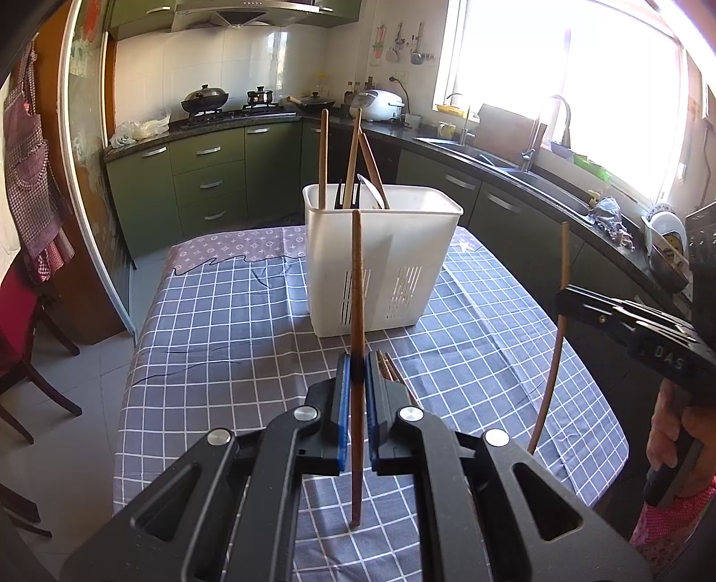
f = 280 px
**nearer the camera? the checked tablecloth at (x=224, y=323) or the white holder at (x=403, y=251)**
white holder

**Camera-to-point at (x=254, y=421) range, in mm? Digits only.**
224

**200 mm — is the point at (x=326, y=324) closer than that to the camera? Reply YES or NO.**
NO

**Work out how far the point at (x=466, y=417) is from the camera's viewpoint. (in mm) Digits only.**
248

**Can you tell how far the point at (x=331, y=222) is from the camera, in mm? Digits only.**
208

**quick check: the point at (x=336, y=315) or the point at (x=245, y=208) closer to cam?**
point at (x=336, y=315)

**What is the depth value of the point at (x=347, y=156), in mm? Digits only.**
1324

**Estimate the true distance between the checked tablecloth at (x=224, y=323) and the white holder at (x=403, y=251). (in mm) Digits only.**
225

